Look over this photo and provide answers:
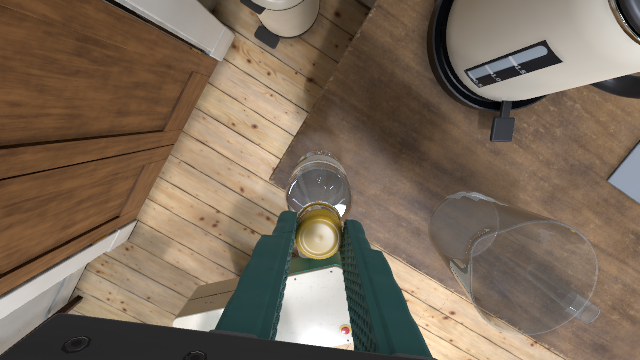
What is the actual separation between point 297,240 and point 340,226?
29 millimetres

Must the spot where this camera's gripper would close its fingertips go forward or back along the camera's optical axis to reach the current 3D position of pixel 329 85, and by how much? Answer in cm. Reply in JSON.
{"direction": "forward", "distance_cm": 18.5}

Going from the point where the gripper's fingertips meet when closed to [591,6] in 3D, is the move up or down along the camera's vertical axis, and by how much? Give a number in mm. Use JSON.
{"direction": "up", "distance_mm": 143}

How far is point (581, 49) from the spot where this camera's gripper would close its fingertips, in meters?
0.223

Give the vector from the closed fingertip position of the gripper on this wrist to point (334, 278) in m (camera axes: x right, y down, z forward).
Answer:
(0.057, 0.350, 0.989)

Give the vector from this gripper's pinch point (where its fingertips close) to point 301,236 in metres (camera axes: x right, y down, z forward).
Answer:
(-0.011, 0.001, -0.011)

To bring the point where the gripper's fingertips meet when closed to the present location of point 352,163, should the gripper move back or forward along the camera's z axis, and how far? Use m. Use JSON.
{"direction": "forward", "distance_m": 0.206}

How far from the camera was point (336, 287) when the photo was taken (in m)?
1.203

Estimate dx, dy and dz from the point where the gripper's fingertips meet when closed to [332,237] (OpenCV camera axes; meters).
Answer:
(0.009, 0.002, -0.011)

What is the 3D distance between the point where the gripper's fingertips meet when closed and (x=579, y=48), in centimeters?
22.3

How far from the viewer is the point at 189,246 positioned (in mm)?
1399

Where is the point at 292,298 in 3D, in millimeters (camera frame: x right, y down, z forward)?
(-109, 470, 1212)

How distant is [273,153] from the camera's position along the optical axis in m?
1.312

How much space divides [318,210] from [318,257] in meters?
0.030

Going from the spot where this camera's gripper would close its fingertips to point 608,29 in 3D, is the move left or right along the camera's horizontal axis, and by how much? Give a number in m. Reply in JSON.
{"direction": "right", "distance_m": 0.181}

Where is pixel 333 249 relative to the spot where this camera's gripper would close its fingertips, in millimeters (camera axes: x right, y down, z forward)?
(9, 10, -9)

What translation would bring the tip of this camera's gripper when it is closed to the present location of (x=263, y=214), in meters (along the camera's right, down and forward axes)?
(-0.252, 0.119, 1.163)

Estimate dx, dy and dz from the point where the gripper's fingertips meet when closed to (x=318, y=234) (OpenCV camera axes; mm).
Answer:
(0, 0, -11)

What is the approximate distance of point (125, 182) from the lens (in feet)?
3.590

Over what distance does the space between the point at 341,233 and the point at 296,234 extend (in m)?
0.029
